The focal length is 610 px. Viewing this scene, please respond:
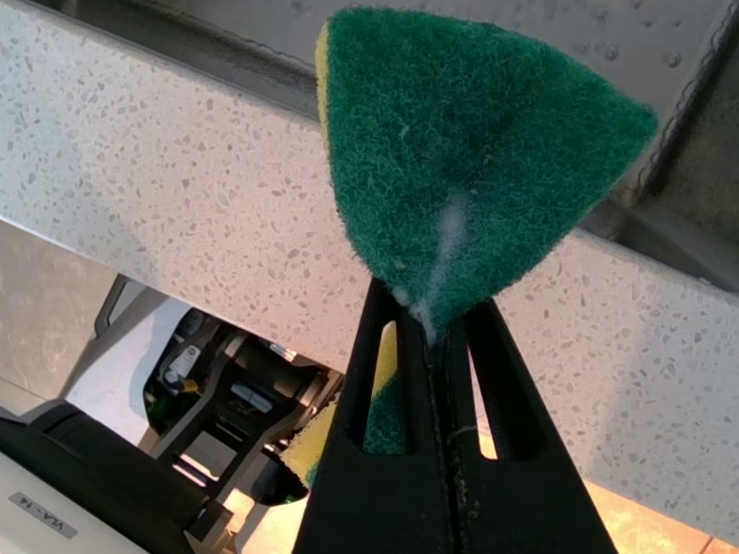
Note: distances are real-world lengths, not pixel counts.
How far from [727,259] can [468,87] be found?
253 mm

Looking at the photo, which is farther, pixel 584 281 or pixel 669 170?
pixel 669 170

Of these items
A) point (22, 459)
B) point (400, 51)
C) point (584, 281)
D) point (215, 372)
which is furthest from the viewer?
point (215, 372)

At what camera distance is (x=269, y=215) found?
0.27m

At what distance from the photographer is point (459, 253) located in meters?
0.10

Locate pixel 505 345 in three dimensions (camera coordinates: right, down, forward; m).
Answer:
(0.023, 0.011, 0.100)

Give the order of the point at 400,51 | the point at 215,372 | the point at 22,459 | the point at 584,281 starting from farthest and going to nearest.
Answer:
the point at 215,372, the point at 22,459, the point at 584,281, the point at 400,51

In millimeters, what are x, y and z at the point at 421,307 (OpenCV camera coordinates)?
(9, 5, 99)

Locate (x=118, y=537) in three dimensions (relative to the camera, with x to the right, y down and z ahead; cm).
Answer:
(-15.2, 15.8, 35.7)

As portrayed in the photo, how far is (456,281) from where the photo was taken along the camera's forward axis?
3.92 inches

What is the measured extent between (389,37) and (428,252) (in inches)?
1.35

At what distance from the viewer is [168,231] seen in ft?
0.93

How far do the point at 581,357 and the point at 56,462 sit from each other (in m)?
0.33

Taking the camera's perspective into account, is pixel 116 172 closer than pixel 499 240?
No

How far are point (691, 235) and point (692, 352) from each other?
4.30 inches

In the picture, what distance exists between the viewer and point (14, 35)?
0.28 metres

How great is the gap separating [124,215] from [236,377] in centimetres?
78.6

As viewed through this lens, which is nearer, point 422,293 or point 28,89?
point 422,293

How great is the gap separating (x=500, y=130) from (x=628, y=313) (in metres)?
0.18

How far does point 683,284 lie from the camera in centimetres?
24.9

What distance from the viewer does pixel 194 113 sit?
0.27m

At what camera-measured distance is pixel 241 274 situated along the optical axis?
0.927ft

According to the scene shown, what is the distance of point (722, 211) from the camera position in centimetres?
32.3
